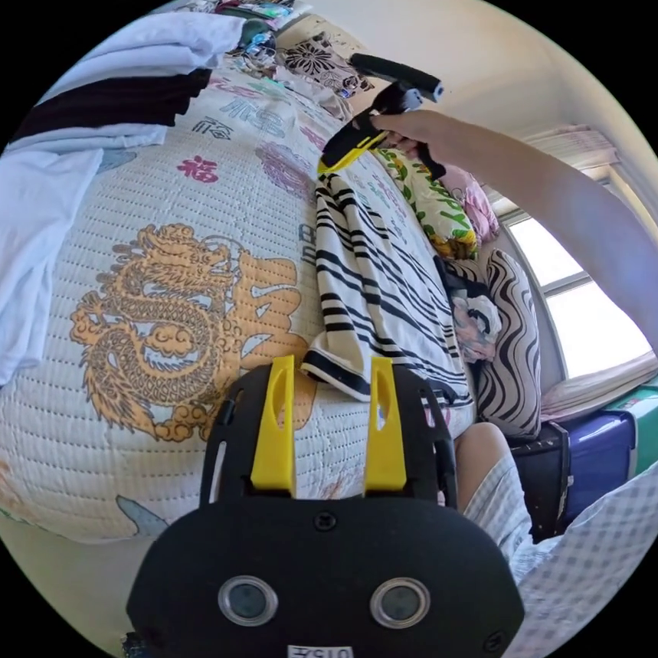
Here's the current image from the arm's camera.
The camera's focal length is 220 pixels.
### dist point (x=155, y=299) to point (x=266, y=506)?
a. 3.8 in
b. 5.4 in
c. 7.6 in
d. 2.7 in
b. 5.4 in

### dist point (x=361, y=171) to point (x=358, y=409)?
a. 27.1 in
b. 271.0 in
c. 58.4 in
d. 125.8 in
a. 27.1 in

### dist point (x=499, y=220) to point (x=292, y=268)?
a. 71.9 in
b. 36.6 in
a. 71.9 in

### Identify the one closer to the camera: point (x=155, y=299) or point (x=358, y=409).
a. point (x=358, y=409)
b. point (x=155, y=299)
b. point (x=155, y=299)

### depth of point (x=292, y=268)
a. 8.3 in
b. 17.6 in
a. 8.3 in

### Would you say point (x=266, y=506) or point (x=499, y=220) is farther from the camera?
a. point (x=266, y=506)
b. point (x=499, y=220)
b. point (x=499, y=220)

